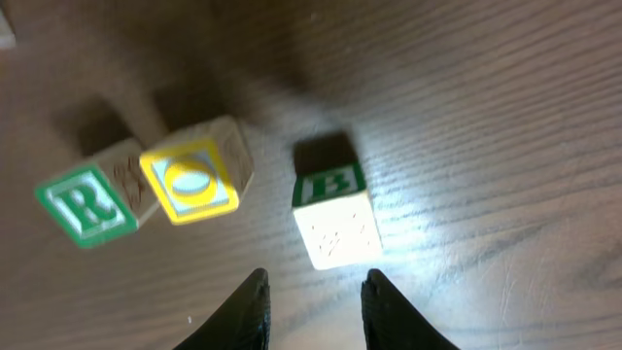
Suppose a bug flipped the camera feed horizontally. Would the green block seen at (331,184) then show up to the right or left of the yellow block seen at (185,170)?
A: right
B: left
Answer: B
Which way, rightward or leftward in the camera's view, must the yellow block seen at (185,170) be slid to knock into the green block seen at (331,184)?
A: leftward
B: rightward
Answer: B
